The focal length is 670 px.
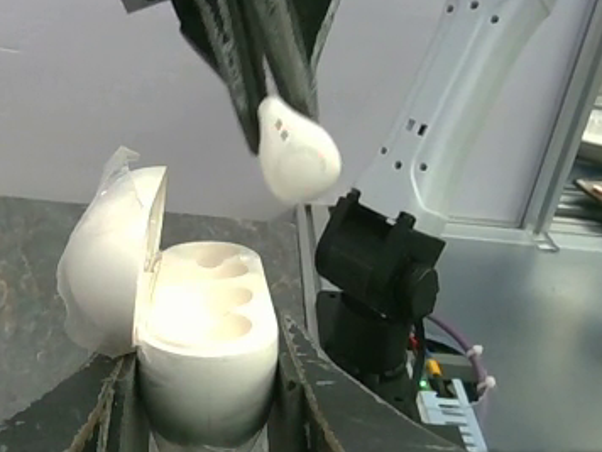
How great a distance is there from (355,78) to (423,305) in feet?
1.161

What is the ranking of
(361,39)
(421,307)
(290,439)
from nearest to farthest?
(290,439)
(421,307)
(361,39)

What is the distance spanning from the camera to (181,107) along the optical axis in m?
0.769

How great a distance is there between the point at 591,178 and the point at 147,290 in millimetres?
983

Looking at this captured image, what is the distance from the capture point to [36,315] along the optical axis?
22.54 inches

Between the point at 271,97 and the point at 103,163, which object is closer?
the point at 271,97

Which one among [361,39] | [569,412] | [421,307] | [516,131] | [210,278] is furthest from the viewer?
[516,131]

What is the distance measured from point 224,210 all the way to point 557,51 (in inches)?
16.47

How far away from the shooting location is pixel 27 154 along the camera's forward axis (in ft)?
2.564

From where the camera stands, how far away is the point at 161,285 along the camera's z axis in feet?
0.398

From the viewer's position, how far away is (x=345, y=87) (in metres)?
0.779

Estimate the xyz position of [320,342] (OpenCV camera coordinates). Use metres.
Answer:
(0.016, 0.104, 0.596)

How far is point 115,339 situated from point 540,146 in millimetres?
784

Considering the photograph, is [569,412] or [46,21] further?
[46,21]

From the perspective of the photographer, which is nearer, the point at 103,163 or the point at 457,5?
the point at 457,5

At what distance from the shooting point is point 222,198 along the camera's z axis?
823mm

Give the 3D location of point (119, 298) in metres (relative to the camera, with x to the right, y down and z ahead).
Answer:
(-0.029, 0.012, 0.104)

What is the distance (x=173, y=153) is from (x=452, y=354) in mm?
397

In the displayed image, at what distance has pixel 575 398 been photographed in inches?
22.96

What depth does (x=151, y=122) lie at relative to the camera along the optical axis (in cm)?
77.4

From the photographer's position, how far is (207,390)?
0.102 m

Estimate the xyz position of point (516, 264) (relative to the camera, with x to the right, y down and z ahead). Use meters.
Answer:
(0.241, 0.044, 0.782)
